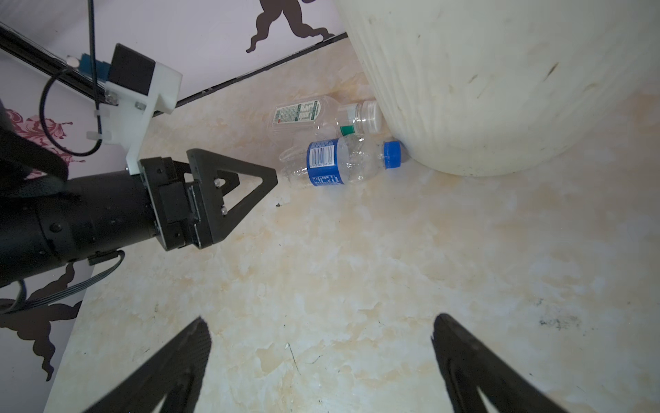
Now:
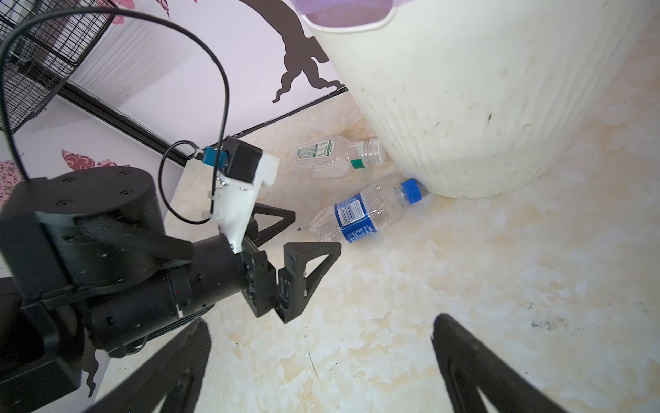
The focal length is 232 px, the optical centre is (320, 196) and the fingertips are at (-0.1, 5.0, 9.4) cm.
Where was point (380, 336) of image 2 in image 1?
[369, 328]
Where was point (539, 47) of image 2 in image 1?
out of view
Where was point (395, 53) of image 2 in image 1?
out of view
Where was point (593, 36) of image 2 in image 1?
out of view
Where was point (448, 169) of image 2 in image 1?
[465, 141]
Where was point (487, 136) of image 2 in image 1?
[536, 98]
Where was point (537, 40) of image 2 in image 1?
out of view
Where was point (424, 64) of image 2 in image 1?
out of view
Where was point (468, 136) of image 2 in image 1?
[510, 97]
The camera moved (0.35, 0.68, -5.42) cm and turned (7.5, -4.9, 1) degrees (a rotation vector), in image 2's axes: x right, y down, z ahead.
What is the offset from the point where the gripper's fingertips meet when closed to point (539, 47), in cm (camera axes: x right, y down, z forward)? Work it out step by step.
Same point in image 1: out of view, so can't triangulate
Estimated depth ≈ 12.3 cm
Right of the camera ≈ 11.7 cm
Down from the camera ≈ -7.4 cm
From the fingertips = (right, down, depth) - fingertips = (11.7, -7.4, 12.3) - (-0.1, 5.0, 9.4) = (11.8, -12.4, 2.9) cm
Between the fingers? no
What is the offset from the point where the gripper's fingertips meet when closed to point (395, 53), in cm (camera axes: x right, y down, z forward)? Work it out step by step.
Same point in image 1: out of view, so can't triangulate
Estimated depth ≈ 14.0 cm
Right of the camera ≈ 4.6 cm
Down from the camera ≈ -8.1 cm
From the fingertips = (right, down, depth) - fingertips = (4.6, -8.1, 14.0) - (-0.1, 5.0, 9.4) = (4.7, -13.1, 4.6) cm
Between the fingers? no
